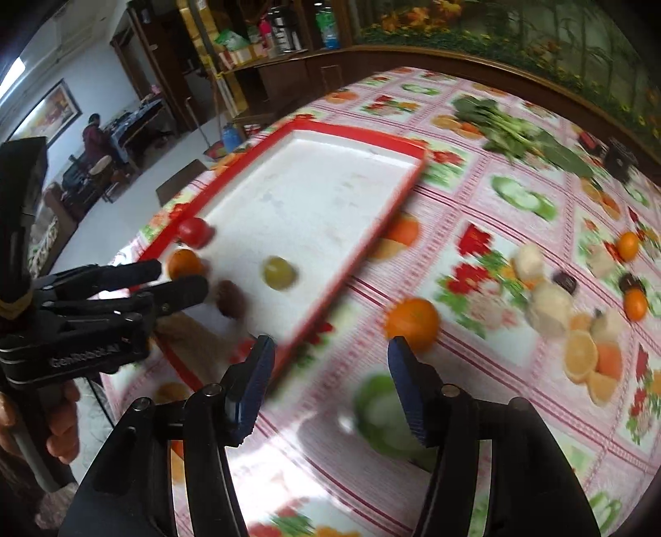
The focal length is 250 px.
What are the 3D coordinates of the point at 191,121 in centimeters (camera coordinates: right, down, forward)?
(-193.9, -218.9, 273.3)

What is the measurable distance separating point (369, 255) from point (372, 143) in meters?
0.15

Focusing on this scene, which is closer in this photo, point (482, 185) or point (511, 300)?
point (511, 300)

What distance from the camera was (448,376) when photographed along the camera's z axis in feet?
0.47

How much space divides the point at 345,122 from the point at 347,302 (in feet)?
0.96

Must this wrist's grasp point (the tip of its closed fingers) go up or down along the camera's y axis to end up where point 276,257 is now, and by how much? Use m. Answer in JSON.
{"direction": "up", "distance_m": 0.050}

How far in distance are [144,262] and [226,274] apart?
0.08 m

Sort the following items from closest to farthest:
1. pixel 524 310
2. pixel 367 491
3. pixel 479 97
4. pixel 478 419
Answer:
pixel 478 419, pixel 367 491, pixel 524 310, pixel 479 97

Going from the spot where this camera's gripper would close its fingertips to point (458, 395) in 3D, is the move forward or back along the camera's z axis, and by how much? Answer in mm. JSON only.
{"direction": "back", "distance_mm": 59}

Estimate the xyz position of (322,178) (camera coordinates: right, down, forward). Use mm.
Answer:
(-7, -105, 262)

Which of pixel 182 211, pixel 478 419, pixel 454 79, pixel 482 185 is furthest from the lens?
pixel 454 79

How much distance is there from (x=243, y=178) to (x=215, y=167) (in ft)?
0.25

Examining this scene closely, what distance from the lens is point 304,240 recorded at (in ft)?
0.72

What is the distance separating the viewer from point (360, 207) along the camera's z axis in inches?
9.01

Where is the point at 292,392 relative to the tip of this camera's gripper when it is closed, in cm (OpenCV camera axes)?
(-2.5, 4.2, 2.7)

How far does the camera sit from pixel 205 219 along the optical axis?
10.48 inches

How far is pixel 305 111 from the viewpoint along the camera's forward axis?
37.1 cm

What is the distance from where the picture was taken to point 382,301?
0.18 meters

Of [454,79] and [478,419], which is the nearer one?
[478,419]

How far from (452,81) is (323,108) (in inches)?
12.39

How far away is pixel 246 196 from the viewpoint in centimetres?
27.2

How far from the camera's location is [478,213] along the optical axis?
0.20m

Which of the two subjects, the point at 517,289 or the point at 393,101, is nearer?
the point at 517,289

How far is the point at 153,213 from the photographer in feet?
5.83

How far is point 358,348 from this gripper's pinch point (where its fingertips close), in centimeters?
4.2

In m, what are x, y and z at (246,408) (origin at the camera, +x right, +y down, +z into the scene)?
(-0.027, 0.044, 0.073)

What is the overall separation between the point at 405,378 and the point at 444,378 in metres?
0.07
